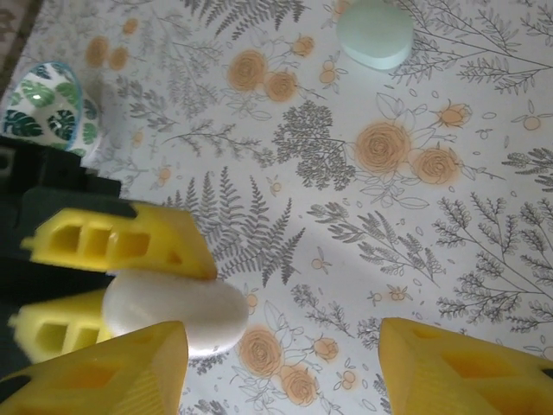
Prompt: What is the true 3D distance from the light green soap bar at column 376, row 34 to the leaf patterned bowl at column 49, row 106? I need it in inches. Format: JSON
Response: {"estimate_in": 14.4}

